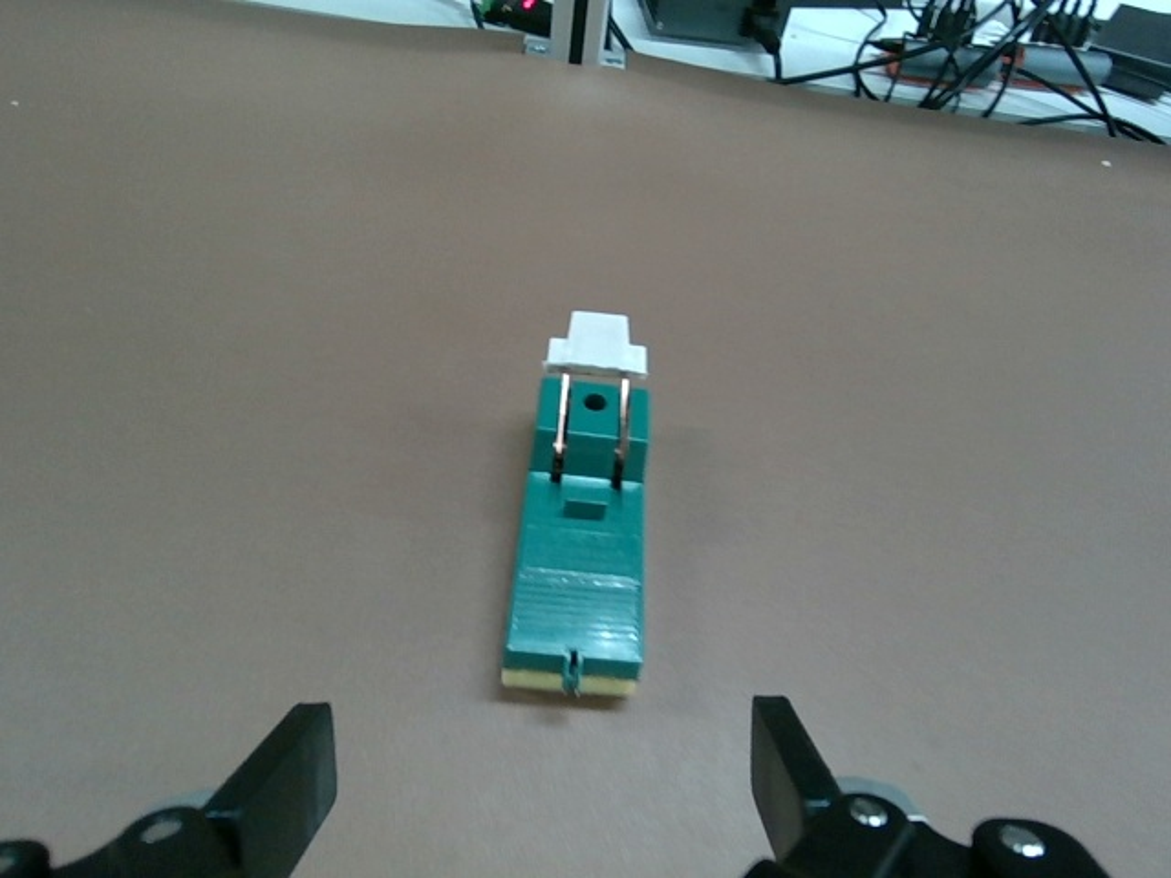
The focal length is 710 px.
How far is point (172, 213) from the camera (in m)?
0.371
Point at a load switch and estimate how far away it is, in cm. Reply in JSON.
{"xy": [580, 538], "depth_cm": 23.8}
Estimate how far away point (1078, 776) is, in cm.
23.8
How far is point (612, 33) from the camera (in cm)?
58.6
